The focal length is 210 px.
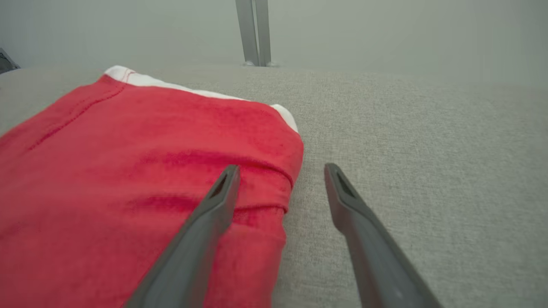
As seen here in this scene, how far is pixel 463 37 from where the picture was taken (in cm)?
45.2

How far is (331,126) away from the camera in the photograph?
0.637 ft

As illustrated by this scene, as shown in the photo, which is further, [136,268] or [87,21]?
[87,21]

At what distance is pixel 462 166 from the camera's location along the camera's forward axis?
0.524 feet

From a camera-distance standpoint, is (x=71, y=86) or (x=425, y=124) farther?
(x=71, y=86)

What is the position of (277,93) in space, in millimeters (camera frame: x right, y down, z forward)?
(5, -68, 239)

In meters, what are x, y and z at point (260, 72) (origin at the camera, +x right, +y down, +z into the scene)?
(-0.016, -0.109, 0.285)

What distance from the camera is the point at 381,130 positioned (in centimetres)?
18.9

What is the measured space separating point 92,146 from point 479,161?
0.265m

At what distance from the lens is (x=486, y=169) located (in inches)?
6.18

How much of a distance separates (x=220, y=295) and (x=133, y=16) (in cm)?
74.8

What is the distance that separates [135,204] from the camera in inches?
3.37

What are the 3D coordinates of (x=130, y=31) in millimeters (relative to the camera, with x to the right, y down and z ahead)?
(-415, -357, 599)

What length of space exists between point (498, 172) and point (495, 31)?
19.74 inches

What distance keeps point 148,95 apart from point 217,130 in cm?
5.4

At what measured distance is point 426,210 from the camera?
0.136 meters

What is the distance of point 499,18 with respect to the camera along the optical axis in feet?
1.348

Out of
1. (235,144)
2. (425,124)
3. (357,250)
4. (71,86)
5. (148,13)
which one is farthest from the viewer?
(148,13)

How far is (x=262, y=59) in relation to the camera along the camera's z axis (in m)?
0.592

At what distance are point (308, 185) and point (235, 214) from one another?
0.221 feet

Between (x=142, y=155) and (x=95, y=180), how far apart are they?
0.022 meters

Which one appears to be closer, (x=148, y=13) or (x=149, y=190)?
(x=149, y=190)

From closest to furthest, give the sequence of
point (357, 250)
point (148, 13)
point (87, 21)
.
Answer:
point (357, 250) < point (148, 13) < point (87, 21)
